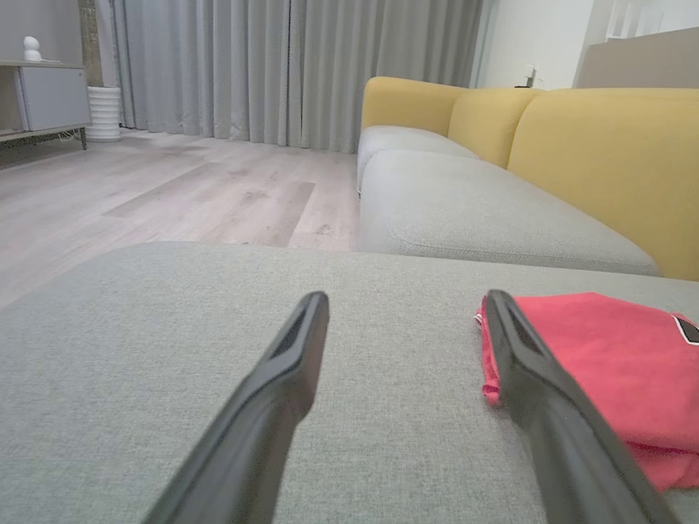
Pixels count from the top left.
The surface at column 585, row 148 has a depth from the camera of 42 inches.
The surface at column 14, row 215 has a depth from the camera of 62 inches.
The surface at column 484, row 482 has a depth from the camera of 8 inches.
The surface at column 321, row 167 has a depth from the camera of 116 inches.
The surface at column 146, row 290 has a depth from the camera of 15 inches.
